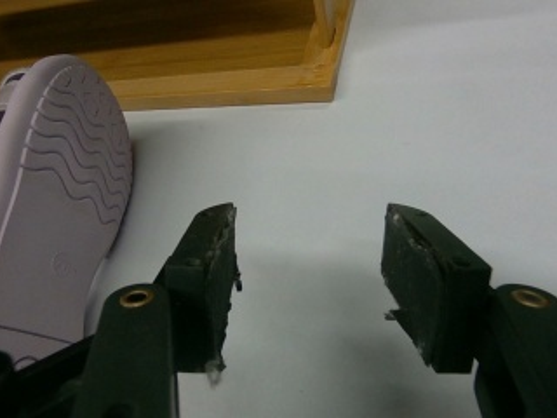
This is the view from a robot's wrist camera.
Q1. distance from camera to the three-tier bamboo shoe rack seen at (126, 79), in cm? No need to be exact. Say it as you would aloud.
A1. Twenty-five centimetres

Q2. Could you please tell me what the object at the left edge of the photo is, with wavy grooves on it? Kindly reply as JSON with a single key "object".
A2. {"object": "shoe"}

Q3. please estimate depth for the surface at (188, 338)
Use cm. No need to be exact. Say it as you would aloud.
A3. Seven centimetres

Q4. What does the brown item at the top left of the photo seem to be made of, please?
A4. Wood or bamboo.

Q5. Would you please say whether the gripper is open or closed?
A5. It is open.

